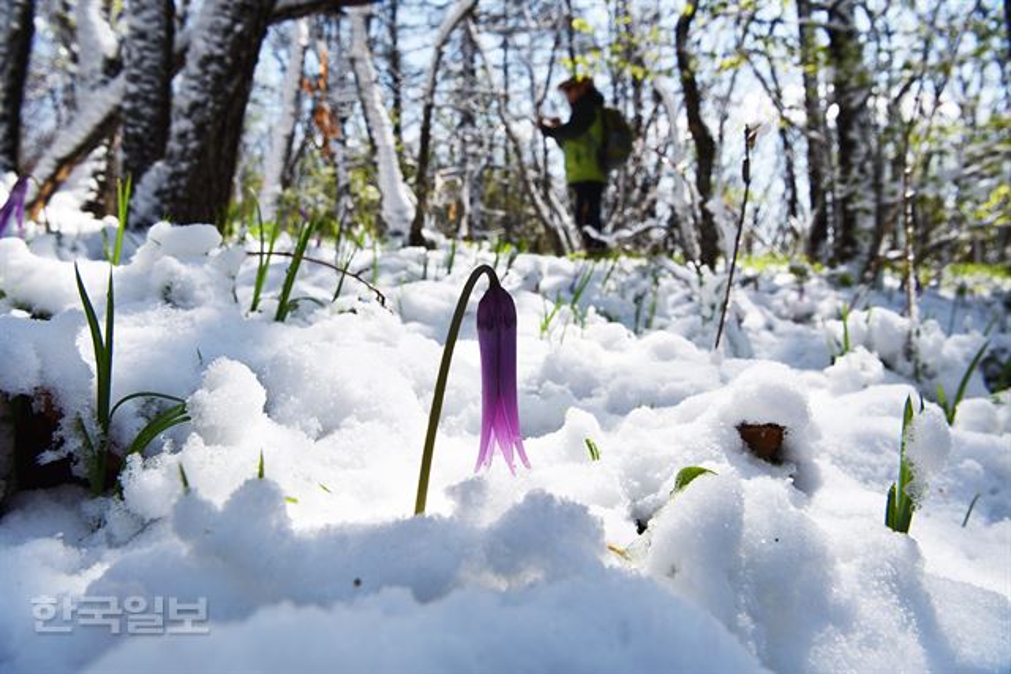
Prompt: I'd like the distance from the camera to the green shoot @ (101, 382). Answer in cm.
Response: roughly 37.4cm

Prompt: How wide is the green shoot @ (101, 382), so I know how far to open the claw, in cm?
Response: roughly 0.6cm

